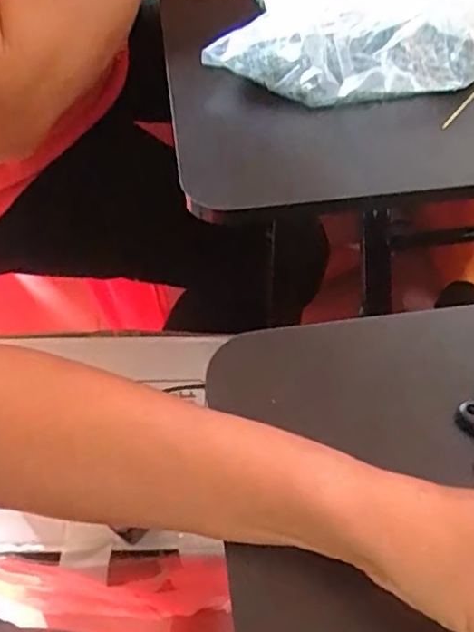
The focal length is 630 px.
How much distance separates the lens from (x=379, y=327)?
1.189 feet

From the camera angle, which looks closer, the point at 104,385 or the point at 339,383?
the point at 104,385

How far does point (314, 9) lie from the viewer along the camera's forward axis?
20.04 inches

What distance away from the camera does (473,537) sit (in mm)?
234

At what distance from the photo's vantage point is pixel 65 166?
0.644 metres

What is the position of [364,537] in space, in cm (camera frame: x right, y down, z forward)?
(5.0, 8.6, 23.9)

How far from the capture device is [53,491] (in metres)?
0.292

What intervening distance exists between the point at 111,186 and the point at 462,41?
0.367m

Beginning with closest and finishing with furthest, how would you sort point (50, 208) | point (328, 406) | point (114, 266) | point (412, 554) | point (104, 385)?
1. point (412, 554)
2. point (104, 385)
3. point (328, 406)
4. point (50, 208)
5. point (114, 266)

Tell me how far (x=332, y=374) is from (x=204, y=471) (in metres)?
0.113

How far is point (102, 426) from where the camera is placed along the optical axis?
0.280m

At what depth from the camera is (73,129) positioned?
0.668 metres

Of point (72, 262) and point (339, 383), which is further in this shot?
point (72, 262)

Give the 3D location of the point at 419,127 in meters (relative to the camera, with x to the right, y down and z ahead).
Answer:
(0.136, -0.140, 0.467)

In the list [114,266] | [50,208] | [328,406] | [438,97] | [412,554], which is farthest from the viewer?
[114,266]

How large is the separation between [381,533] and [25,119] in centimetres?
40.0

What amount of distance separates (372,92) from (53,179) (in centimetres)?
33.8

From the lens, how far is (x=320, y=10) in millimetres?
510

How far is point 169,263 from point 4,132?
0.954 ft

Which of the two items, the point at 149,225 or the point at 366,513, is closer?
the point at 366,513

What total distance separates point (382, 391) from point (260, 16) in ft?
1.033

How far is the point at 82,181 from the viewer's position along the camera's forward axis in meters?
0.654

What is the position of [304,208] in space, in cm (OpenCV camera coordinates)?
(4.6, -7.3, 42.9)
